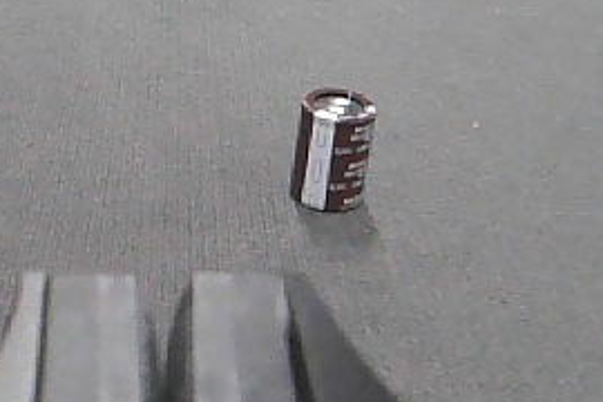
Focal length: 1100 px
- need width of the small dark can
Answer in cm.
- 3 cm.
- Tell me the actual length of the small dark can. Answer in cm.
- 5 cm.
